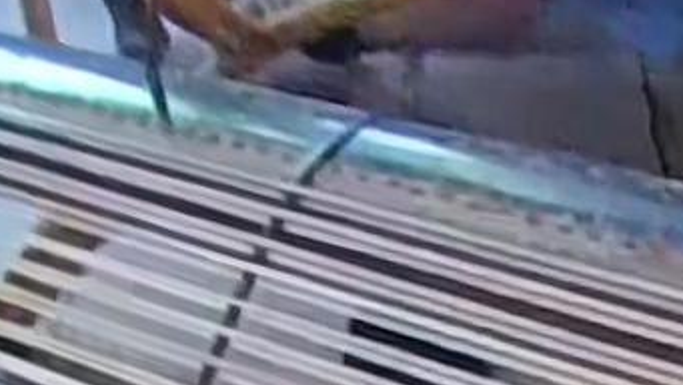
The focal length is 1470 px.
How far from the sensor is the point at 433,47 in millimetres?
1521

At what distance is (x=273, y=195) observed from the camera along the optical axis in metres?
0.588

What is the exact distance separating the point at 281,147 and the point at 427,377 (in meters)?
0.125

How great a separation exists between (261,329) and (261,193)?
59 millimetres

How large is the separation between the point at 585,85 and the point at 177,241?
40.35 inches

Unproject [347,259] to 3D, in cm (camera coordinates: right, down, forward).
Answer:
(0.2, 2.6, 56.2)

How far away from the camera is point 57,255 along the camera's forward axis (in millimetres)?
620

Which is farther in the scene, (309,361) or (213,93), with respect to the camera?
(213,93)

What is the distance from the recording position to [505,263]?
1.745 feet

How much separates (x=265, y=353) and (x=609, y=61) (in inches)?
39.82

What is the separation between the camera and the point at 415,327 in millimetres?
537

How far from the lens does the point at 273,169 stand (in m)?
0.596

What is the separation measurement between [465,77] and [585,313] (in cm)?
107.5

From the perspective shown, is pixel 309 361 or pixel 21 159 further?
pixel 21 159

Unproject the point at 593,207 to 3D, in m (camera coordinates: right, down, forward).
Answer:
(0.096, 0.006, 0.553)

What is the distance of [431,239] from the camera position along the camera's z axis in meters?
0.550

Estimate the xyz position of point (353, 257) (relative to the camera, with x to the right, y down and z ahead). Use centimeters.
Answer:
(0.5, 2.5, 56.2)

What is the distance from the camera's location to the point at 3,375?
24.06 inches

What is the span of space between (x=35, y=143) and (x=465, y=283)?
0.225m

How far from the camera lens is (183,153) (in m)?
0.622
